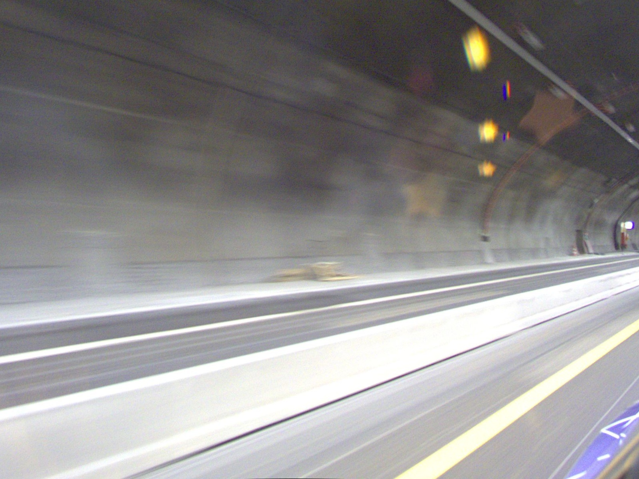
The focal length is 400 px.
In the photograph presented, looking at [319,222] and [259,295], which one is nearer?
[259,295]

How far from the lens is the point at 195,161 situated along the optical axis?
10169mm

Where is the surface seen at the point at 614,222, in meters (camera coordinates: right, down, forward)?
(30.06, -1.73, 42.39)

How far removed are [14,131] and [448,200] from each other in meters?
16.9

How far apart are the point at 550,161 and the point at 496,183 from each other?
462 centimetres

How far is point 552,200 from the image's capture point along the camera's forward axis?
92.2 feet

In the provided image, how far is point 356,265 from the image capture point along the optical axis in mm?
14790

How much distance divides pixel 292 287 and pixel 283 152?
390 cm

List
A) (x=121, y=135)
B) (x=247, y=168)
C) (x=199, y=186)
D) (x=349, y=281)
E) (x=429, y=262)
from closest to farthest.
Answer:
(x=121, y=135) → (x=199, y=186) → (x=247, y=168) → (x=349, y=281) → (x=429, y=262)

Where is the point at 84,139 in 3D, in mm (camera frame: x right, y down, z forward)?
(-5100, -2094, 8273)

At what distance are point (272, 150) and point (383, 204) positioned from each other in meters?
6.06

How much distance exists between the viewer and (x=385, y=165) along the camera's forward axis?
15109 mm

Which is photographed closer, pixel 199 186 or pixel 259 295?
pixel 259 295

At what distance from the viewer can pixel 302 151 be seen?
12247 millimetres

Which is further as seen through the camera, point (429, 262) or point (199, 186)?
point (429, 262)

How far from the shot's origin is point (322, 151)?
12.8 meters

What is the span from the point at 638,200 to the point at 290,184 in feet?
154

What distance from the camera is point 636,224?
43877mm

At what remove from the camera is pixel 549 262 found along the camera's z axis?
2353 cm

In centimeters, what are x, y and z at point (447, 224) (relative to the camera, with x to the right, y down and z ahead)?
(616, -70, 1958)

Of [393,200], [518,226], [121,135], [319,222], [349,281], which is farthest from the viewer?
[518,226]

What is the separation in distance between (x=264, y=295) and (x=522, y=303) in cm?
567

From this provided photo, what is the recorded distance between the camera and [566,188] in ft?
93.2
